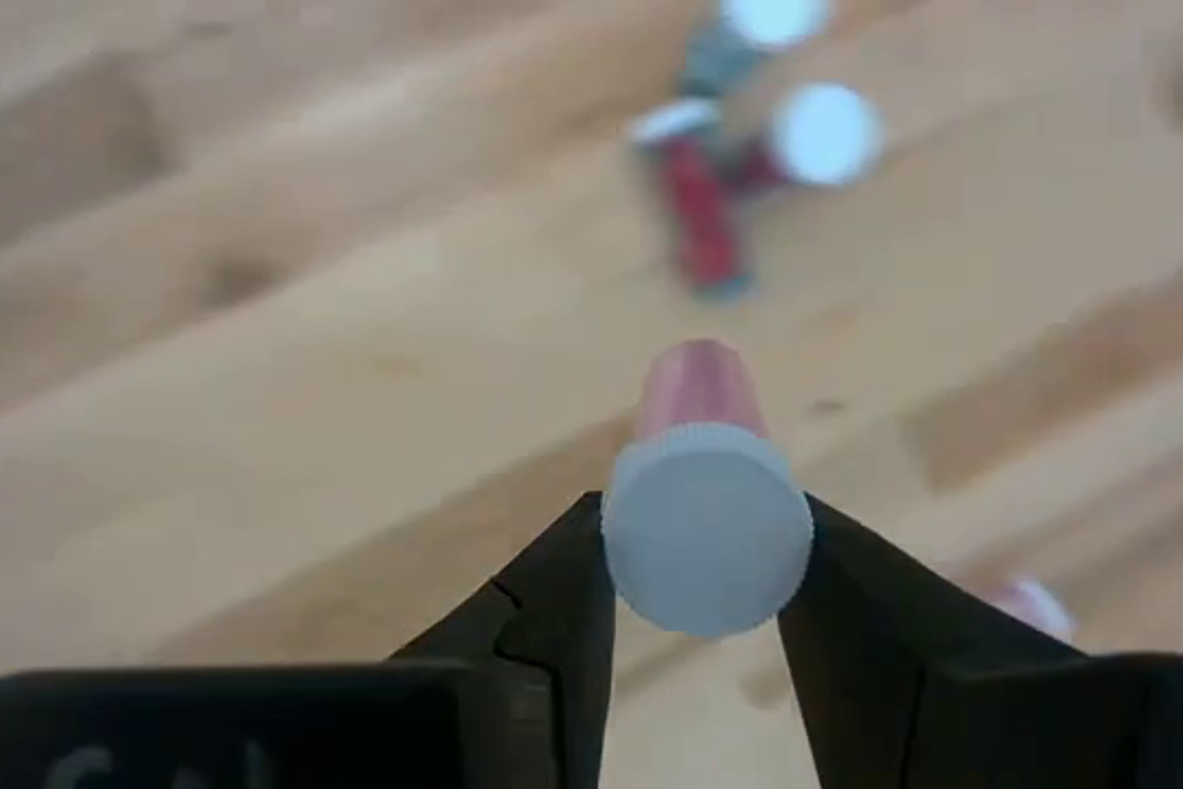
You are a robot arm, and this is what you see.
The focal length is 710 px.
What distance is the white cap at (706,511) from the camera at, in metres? 0.085
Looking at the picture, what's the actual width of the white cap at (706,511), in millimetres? 25
